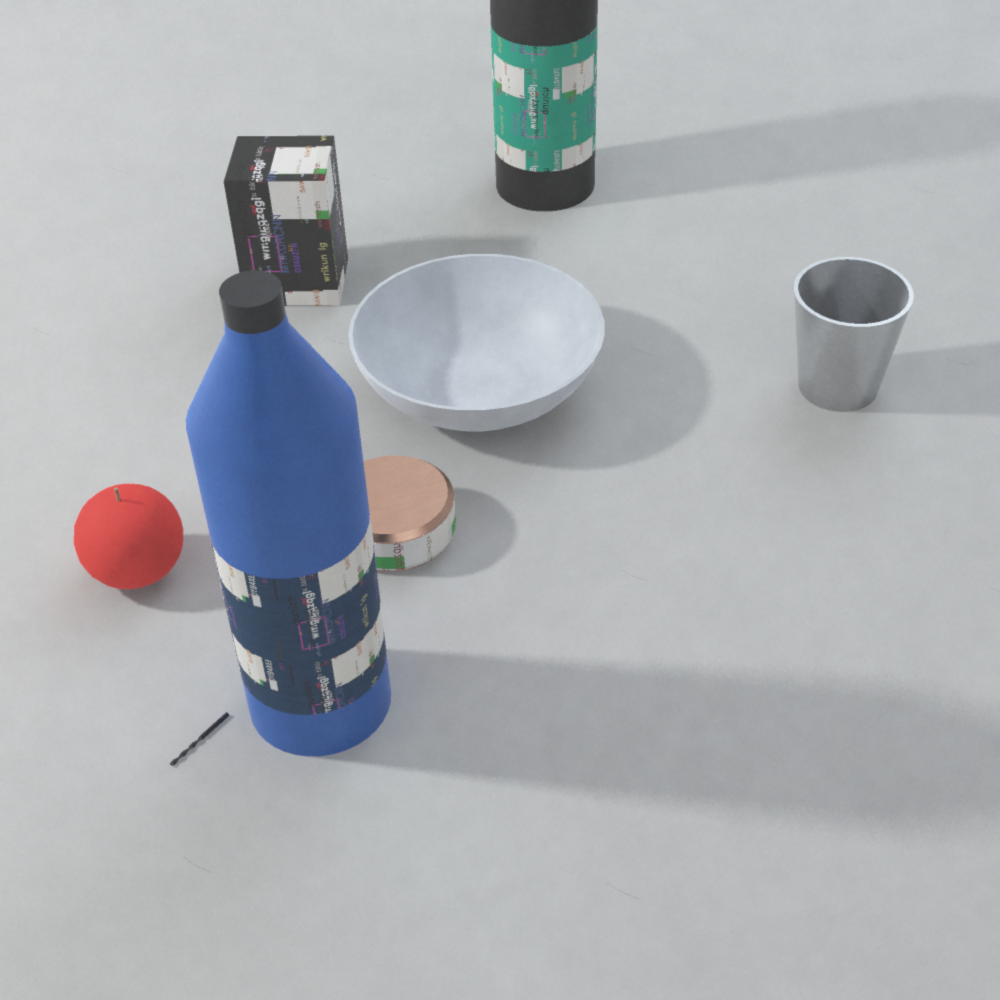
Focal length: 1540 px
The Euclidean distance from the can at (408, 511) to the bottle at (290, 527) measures 23.7 cm.
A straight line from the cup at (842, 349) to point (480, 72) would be 59.8 cm long.
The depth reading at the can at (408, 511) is 102.1 cm.
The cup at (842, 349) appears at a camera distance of 108.5 cm.
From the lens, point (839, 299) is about 114.2 cm away.
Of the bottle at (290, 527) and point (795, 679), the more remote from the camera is point (795, 679).
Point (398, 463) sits 105.5 cm from the camera.
